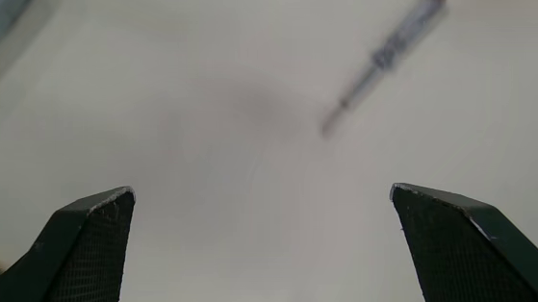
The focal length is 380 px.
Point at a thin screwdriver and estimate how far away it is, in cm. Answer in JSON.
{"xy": [384, 57], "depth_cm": 24.0}
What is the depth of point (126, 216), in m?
0.098
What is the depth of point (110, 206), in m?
0.085
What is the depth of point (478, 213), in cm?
7.1
